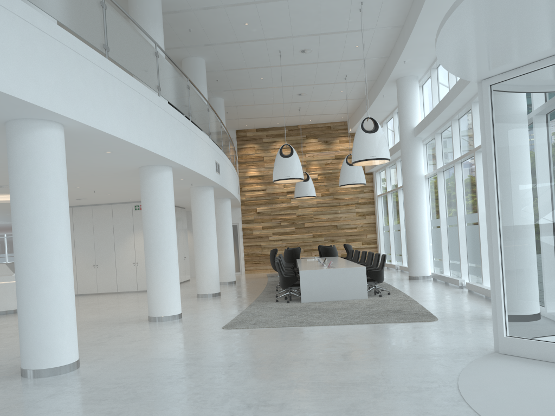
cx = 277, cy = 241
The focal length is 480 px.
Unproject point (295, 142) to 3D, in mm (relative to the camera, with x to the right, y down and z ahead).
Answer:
(836, -4568, 22143)

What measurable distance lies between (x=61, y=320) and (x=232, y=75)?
11.1 m

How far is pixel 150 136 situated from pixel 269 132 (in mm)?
14517

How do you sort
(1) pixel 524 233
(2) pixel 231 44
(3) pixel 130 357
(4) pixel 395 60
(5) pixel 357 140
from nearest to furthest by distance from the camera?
(1) pixel 524 233 → (3) pixel 130 357 → (5) pixel 357 140 → (2) pixel 231 44 → (4) pixel 395 60

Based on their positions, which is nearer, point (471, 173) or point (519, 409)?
point (519, 409)

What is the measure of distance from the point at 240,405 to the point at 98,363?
112 inches

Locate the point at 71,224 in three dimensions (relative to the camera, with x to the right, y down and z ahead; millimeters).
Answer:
(-7072, -577, 16525)

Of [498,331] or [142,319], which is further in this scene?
[142,319]

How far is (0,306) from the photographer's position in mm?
12338

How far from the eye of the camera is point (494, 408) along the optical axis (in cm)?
383

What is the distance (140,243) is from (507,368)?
1346cm

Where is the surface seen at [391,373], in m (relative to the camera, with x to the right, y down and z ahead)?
(1.18, 1.37, 4.99)

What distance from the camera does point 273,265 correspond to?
62.4ft

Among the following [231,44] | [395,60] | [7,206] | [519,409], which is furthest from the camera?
[7,206]

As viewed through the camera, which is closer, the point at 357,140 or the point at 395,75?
the point at 357,140

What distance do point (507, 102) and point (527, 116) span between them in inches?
11.7

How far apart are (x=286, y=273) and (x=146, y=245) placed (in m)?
3.72

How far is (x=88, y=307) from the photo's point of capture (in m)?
12.7

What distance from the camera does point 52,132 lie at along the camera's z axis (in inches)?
232

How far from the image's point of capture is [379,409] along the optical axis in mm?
3991

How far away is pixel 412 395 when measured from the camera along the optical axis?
4283mm

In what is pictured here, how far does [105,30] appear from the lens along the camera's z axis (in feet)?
22.7

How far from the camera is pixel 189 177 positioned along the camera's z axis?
38.0 feet
